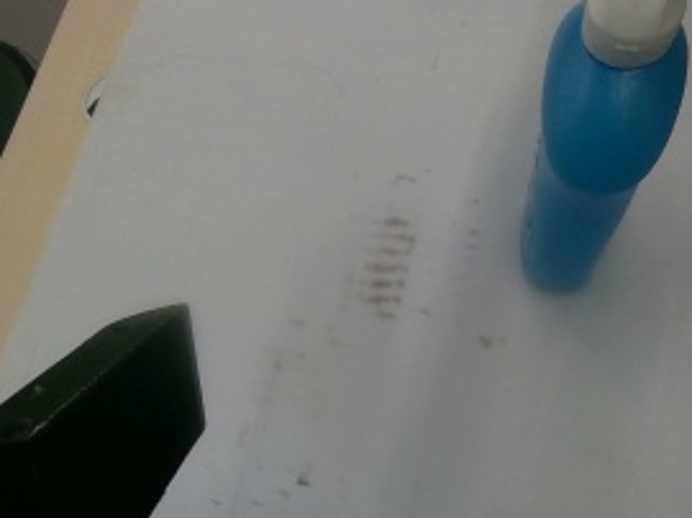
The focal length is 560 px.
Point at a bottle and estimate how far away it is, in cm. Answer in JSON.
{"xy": [618, 50], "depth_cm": 19.0}
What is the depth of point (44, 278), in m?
0.415
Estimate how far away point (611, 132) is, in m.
0.207
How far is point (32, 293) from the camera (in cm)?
41.3
